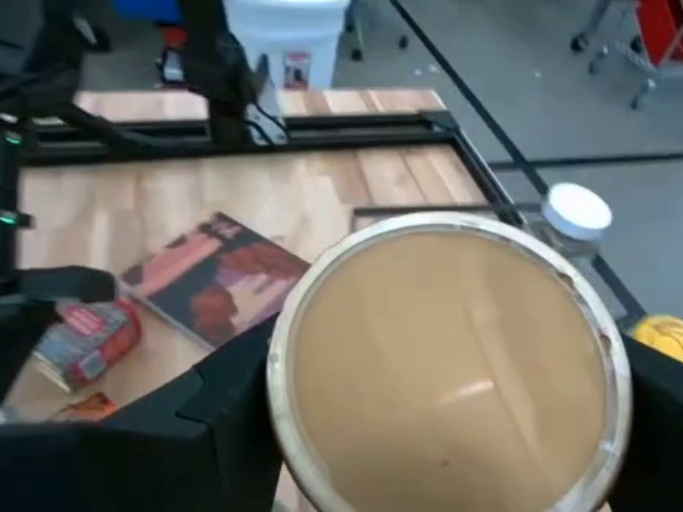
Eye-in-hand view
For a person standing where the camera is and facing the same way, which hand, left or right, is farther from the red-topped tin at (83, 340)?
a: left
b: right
b: right
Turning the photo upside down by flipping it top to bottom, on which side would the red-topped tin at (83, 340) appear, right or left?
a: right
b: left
b: left
